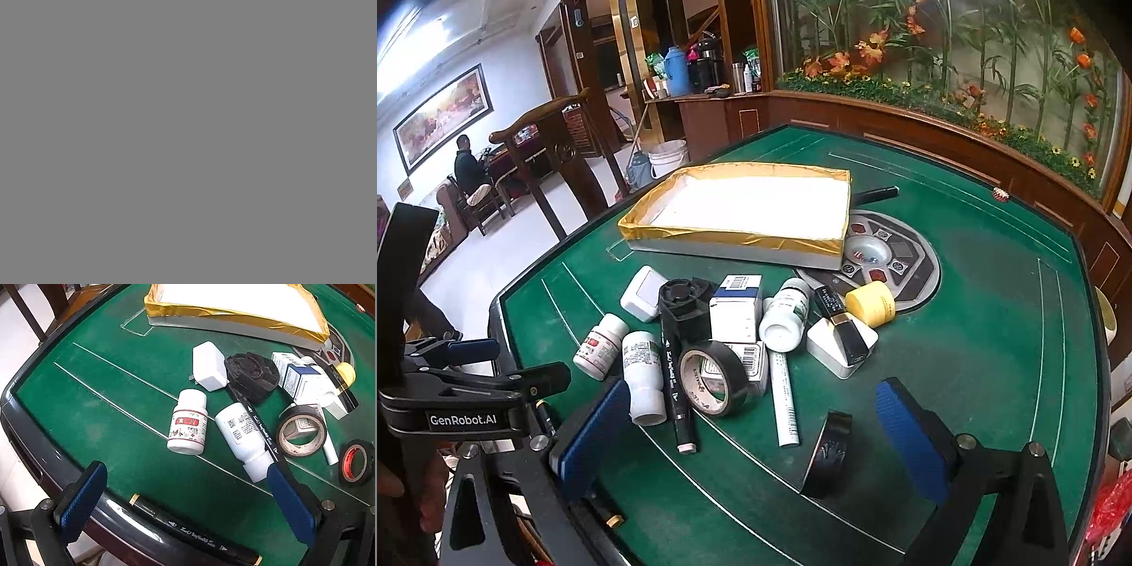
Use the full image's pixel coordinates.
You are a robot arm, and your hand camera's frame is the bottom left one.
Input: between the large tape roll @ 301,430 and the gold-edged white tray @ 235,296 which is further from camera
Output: I think the gold-edged white tray.
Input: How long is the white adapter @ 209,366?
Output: It's about 5.8 centimetres long.
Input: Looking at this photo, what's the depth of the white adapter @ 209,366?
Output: Approximately 20.2 centimetres.
